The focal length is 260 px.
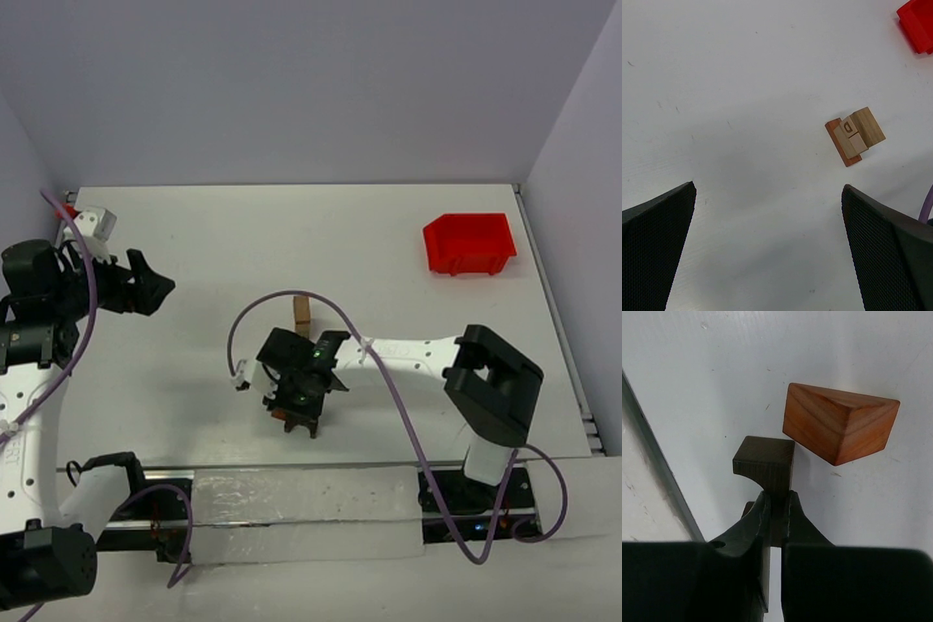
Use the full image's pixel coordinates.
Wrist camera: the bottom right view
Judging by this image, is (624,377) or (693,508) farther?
(693,508)

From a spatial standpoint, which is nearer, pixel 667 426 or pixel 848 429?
pixel 848 429

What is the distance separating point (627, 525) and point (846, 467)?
0.173 meters

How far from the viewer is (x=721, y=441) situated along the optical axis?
0.158m

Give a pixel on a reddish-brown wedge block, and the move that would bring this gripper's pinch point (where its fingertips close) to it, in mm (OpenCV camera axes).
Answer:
(839, 423), offset (26, -37, -37)

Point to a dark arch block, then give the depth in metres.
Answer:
(764, 461), 0.129 metres

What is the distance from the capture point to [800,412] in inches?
5.16

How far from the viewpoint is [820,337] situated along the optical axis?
0.394 ft

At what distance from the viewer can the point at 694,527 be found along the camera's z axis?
200 millimetres

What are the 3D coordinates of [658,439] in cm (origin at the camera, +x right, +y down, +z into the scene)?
(-7.6, -1.7, 16.4)

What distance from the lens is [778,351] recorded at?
0.126m

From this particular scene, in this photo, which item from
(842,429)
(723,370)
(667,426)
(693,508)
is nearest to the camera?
(842,429)

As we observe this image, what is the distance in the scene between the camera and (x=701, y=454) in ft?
0.541

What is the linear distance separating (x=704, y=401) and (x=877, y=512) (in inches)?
5.09

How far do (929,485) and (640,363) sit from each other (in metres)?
0.181

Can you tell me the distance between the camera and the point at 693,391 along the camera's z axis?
144 millimetres

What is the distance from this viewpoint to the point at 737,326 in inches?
4.87

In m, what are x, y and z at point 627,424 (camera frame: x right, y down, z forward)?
(-0.091, -0.025, 0.157)
